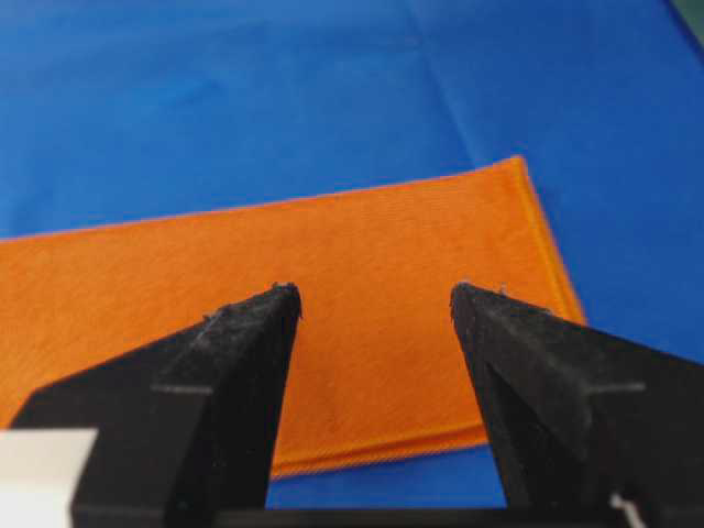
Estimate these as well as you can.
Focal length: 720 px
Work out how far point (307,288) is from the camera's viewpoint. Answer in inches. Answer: Approximately 14.1 inches
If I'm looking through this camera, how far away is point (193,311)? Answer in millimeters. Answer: Approximately 350 millimeters
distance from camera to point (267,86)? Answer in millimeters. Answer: Approximately 452 millimeters
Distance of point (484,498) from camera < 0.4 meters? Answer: Yes
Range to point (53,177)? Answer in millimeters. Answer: Approximately 408 millimeters
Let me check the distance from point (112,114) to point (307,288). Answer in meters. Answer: Approximately 0.181 meters
